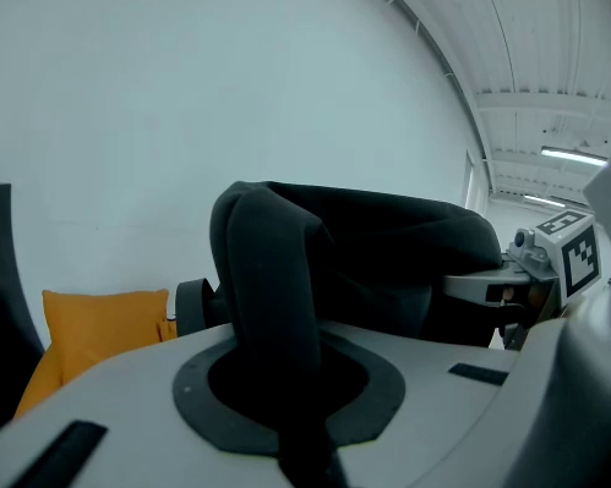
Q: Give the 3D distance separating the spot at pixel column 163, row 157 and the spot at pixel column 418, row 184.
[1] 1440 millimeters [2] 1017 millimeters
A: 1
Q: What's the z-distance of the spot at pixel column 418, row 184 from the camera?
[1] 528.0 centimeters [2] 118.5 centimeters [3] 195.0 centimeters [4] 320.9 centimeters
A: 2
